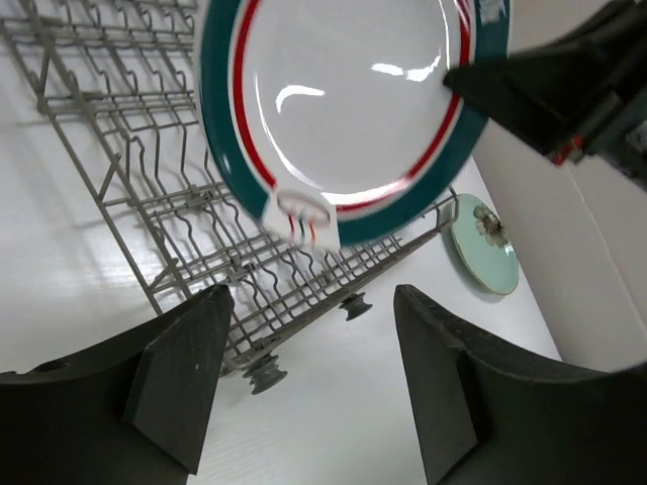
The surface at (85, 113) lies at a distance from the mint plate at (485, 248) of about 65 centimetres.
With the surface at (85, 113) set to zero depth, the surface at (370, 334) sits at 13 centimetres.
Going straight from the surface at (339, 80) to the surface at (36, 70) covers 31 centimetres.
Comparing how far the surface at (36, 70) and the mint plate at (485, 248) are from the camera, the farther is the mint plate at (485, 248).
